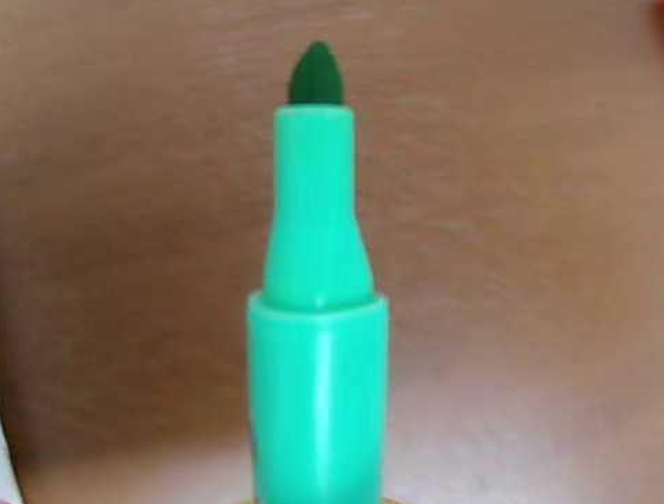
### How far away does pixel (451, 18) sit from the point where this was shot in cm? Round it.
Depth: 18 centimeters.

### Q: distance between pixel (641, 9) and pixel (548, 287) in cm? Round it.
About 13 centimeters.

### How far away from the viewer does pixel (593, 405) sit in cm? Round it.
That's 18 centimeters.

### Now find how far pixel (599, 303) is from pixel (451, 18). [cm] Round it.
About 11 centimeters, straight-line.

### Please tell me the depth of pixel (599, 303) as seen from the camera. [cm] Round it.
I'd estimate 18 centimeters.

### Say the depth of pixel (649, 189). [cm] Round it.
It's about 19 centimeters away.

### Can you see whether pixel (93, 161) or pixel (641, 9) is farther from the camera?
My answer is pixel (641, 9).

